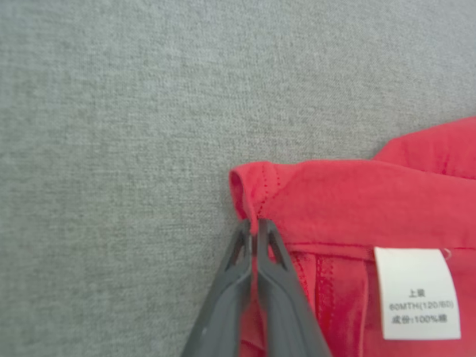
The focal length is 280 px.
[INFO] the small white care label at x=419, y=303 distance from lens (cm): 9.2
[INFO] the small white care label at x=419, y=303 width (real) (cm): 2.5
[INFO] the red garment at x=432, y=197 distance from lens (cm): 10.6
